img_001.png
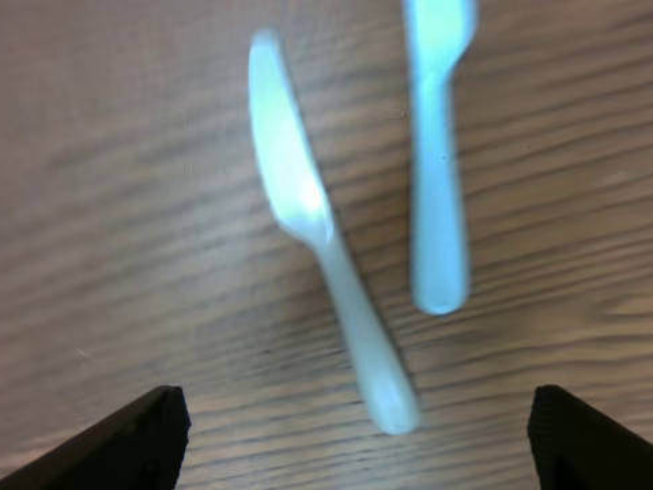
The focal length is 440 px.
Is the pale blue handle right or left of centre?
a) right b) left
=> a)
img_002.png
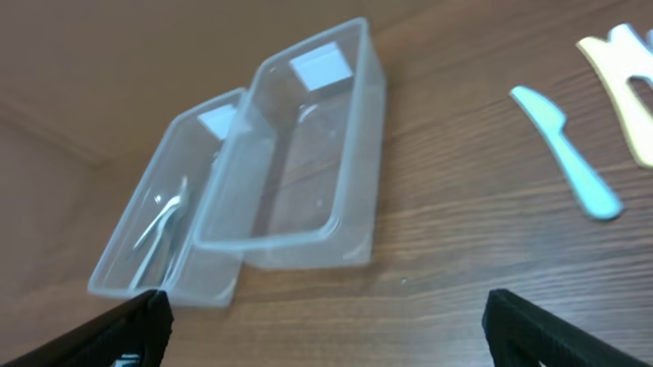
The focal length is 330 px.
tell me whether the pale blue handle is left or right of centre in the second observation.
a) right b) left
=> a)
